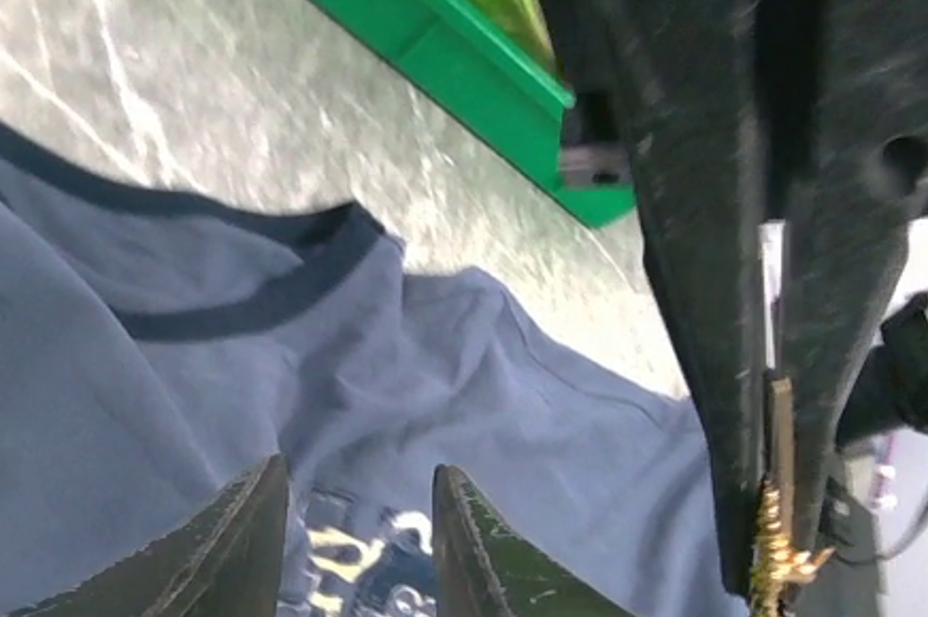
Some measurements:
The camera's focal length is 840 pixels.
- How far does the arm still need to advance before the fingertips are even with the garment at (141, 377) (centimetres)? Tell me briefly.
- Around 9.0 cm forward.
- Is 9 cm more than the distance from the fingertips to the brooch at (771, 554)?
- Yes
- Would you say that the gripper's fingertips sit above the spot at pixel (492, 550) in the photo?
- Yes.
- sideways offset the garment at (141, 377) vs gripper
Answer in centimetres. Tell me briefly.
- 7.5 cm left.
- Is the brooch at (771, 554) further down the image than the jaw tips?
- Yes.
